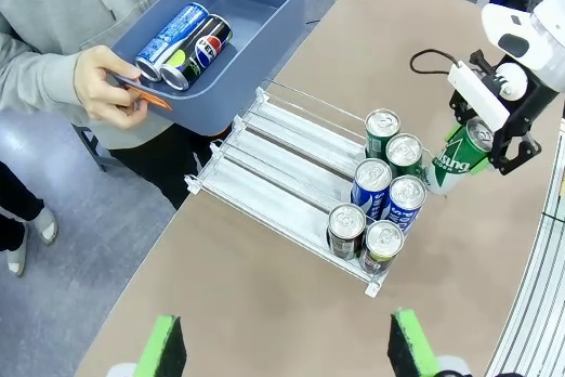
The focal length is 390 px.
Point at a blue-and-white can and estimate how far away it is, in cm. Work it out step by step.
Pixel: (407, 196)
Edges: (389, 194), (419, 209)
Apparent size = sqrt((419 - 389)^2 + (209 - 194)^2) = 34 px
Real size ≈ 4.5 cm
Distance from the camera = focal length * real size / apparent size = 390 * 4.5 / 34 = 51.6 cm
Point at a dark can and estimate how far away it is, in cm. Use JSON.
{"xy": [205, 43], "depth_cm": 51.2}
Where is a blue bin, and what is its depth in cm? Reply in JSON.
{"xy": [234, 77], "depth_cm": 46.8}
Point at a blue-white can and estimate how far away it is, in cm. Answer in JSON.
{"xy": [167, 41], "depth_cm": 50.2}
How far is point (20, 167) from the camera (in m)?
1.88
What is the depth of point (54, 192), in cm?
178.2
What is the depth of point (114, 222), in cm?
168.1
